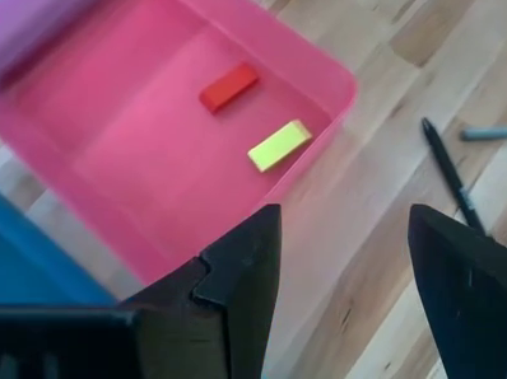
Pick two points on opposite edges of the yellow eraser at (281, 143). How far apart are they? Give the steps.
Real size ~ 4.9 cm
Edge pixels: (255, 162), (304, 127)
Apparent size = sqrt((304 - 255)**2 + (162 - 127)**2) = 60 px
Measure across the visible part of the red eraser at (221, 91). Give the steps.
Real size ~ 5.0 cm
Edge pixels: (204, 104), (253, 69)
Apparent size = sqrt((253 - 204)**2 + (104 - 69)**2) = 60 px
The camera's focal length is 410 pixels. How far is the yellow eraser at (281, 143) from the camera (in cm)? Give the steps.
Distance = focal length * real size / apparent size = 410 * 4.9 / 60 = 33.5 cm
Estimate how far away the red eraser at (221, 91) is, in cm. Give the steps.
Distance = focal length * real size / apparent size = 410 * 5.0 / 60 = 34.2 cm
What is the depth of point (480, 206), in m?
0.320
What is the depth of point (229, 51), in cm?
36.3
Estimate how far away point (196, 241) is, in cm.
31.4
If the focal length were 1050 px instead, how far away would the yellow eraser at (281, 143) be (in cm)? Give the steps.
Distance = focal length * real size / apparent size = 1050 * 4.9 / 60 = 85.8 cm
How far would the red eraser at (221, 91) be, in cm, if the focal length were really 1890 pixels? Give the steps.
Distance = focal length * real size / apparent size = 1890 * 5.0 / 60 = 157.5 cm
